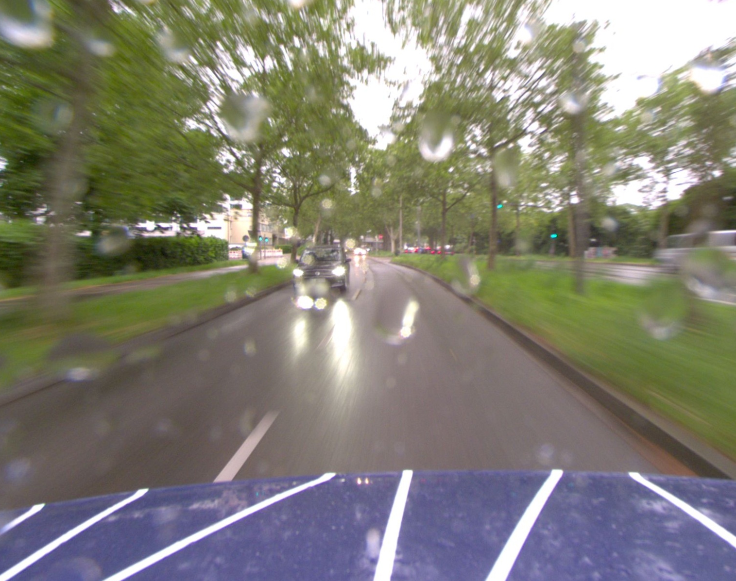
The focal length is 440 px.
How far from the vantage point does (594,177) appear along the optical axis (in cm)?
3516

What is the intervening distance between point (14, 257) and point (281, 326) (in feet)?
51.0

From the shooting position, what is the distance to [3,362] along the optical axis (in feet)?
22.2

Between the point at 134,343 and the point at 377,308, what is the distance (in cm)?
552

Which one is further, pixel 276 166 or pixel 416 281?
pixel 276 166

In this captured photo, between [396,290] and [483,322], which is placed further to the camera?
[396,290]

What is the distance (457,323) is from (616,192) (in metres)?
39.3

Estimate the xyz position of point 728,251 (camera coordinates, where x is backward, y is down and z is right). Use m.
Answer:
(-15.87, -1.50, 14.08)

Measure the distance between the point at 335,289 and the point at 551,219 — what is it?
45.6m

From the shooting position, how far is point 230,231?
80.2 meters

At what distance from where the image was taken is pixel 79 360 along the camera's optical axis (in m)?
6.84

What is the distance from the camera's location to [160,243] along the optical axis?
31384 millimetres

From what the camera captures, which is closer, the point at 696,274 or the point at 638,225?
the point at 696,274

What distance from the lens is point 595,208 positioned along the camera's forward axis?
3903 centimetres

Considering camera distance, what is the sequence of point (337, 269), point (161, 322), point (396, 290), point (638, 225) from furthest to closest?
point (638, 225) → point (396, 290) → point (337, 269) → point (161, 322)

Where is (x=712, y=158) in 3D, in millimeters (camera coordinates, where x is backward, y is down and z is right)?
(-5379, -1751, 4644)

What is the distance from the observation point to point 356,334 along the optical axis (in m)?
8.46

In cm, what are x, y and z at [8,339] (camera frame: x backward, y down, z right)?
(-786, 75, -575)

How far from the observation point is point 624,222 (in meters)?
42.7

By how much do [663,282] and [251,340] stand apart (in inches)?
347

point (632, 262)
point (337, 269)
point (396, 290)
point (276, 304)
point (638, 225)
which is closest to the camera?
point (276, 304)

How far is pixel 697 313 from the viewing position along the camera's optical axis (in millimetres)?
5760

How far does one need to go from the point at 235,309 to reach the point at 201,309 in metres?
1.02
